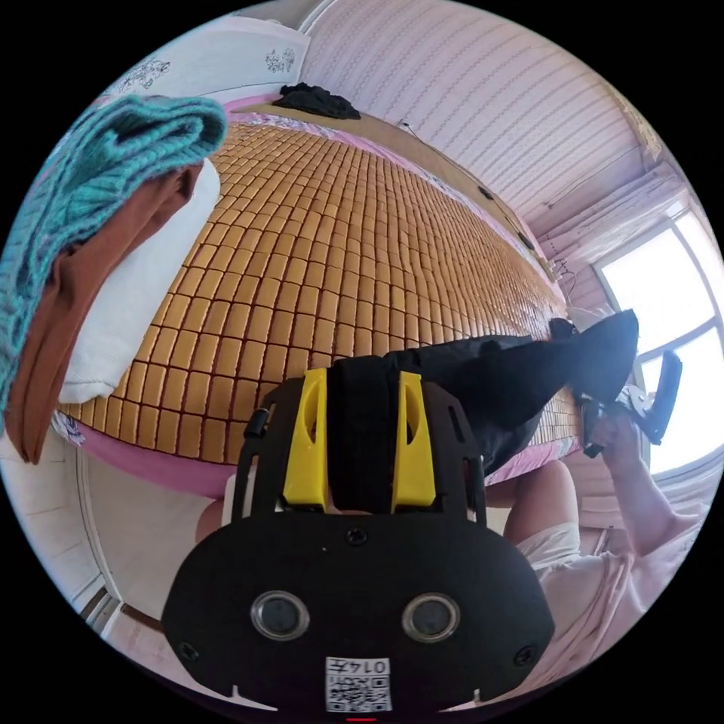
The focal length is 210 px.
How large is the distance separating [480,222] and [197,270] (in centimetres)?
114.7

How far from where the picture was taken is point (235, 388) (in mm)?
221

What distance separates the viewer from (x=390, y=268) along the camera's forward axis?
38.2 cm

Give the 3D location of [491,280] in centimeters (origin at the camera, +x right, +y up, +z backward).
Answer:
(42.8, 30.3, -61.0)

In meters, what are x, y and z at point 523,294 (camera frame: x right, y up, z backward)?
(0.690, 0.330, -0.741)

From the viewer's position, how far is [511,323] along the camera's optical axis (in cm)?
59.2

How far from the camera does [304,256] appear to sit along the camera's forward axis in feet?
1.010

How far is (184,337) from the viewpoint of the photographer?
0.205 m

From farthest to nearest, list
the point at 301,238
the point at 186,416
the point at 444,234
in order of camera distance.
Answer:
the point at 444,234
the point at 301,238
the point at 186,416

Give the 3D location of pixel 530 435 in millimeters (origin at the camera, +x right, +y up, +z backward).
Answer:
(367, -146, -372)

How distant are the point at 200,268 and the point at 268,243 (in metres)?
0.116

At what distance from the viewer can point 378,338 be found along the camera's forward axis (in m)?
0.324

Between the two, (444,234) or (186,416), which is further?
(444,234)

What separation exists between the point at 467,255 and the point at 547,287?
111.2 centimetres

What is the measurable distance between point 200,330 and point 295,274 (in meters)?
0.160

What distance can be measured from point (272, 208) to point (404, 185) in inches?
21.05

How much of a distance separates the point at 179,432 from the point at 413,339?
0.364m

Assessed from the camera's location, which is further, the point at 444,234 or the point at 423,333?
the point at 444,234

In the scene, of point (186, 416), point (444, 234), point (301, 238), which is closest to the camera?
point (186, 416)

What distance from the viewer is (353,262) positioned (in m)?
0.346

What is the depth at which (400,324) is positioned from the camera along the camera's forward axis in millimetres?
351

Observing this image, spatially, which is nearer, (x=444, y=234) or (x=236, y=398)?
(x=236, y=398)

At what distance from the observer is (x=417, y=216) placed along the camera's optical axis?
51.4 cm
